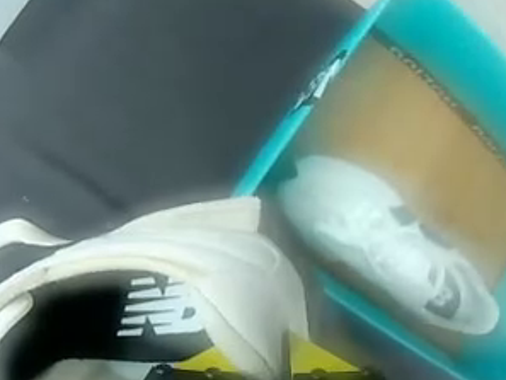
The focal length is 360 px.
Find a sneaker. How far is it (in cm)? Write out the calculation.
Location: (348, 215)
Edges: (371, 281), (413, 215)
Size in pixels = sqrt((413 - 371)^2 + (281 - 215)^2) = 78 px
Physical size ≈ 8.3 cm
Depth = focal length * physical size / size in pixels = 360 * 8.3 / 78 = 38.3 cm
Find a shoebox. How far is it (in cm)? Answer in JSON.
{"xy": [416, 101], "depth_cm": 41.7}
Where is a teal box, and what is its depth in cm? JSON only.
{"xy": [413, 16], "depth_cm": 31.9}
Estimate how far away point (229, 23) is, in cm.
39.0
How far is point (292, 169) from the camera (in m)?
0.39
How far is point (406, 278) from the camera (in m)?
0.35
